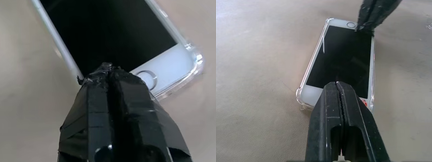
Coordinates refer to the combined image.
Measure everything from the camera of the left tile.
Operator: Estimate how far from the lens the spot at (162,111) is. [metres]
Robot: 0.069
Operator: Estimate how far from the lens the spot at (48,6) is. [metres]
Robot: 0.111
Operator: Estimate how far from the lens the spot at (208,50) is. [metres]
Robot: 0.113
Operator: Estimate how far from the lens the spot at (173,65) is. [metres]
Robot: 0.106
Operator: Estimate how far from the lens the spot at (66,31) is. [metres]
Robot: 0.109
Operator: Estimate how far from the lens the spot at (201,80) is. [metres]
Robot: 0.111
